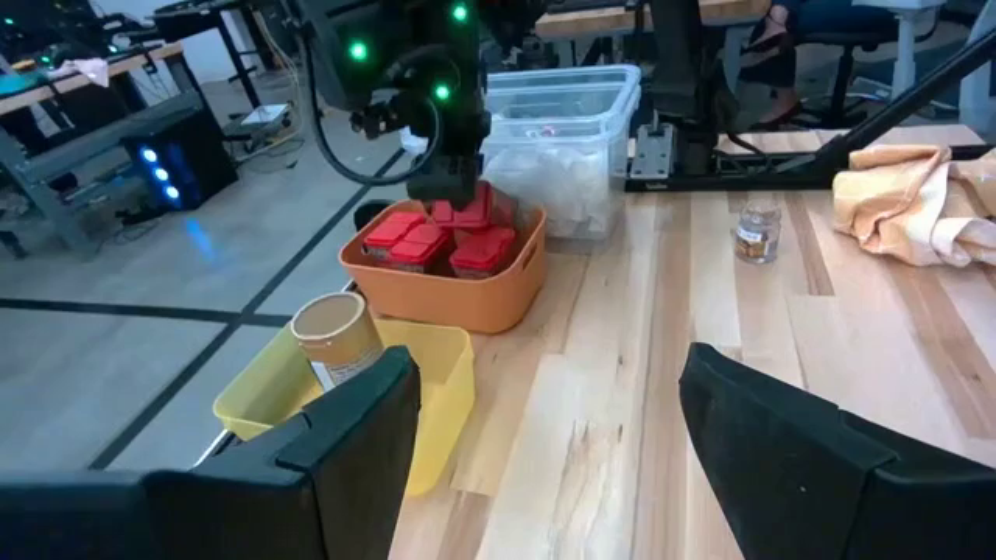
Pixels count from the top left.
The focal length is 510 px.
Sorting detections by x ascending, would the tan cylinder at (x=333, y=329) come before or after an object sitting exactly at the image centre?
Before.
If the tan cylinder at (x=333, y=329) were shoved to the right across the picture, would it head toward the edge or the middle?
The middle.
